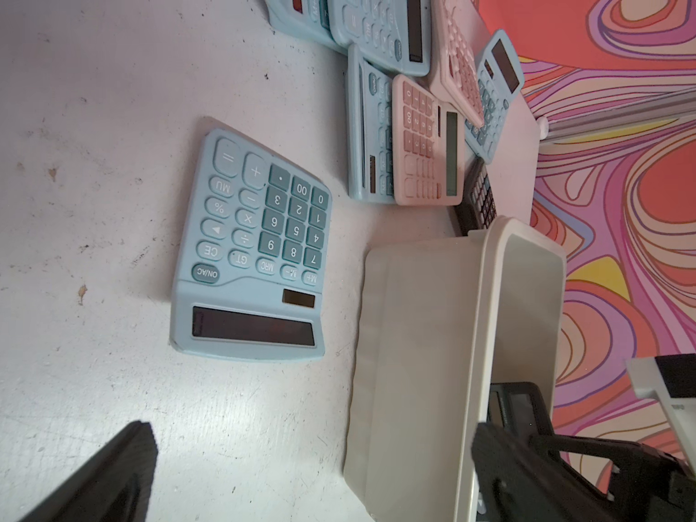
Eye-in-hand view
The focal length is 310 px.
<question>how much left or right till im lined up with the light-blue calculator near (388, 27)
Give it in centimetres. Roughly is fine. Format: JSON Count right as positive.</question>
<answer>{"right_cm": 5}</answer>
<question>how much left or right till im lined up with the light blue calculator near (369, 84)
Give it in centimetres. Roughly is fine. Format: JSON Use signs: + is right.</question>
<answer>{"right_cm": 4}</answer>
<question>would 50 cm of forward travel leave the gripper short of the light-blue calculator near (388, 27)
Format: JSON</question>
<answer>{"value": false}</answer>
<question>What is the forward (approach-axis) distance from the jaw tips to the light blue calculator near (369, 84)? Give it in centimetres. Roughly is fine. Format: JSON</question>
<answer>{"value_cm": 26}</answer>
